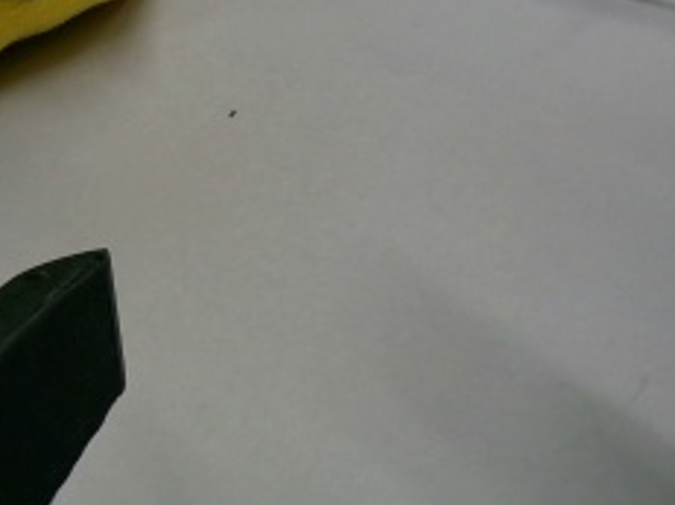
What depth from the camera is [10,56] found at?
325 millimetres

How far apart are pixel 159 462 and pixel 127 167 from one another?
11.8 cm

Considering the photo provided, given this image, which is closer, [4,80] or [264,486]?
[264,486]

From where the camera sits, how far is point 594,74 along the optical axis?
0.20 meters

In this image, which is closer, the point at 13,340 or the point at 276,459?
the point at 13,340

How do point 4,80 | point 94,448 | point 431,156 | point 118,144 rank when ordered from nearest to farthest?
point 94,448 → point 431,156 → point 118,144 → point 4,80

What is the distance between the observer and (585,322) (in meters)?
0.15

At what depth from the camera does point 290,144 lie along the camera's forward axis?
0.22 meters

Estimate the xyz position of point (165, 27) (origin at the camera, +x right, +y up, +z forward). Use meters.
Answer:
(-0.080, 0.105, 0.294)

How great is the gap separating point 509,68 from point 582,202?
0.06m

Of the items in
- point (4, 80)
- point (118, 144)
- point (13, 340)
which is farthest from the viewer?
point (4, 80)

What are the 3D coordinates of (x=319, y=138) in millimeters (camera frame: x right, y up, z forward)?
(-6, 39, 216)

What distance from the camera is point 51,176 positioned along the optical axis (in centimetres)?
25.1

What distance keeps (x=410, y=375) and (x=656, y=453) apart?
0.184ft

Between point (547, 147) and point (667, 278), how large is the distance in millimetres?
54

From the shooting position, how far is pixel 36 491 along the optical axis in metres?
0.07

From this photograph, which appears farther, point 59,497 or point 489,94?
point 489,94

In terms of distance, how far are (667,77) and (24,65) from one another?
28.7 centimetres

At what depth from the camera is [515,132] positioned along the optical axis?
19.1 cm

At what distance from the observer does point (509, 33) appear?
21.9cm

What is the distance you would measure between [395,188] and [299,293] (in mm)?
44

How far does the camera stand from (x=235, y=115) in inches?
9.39

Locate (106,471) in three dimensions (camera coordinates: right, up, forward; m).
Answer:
(-0.059, -0.056, 0.167)
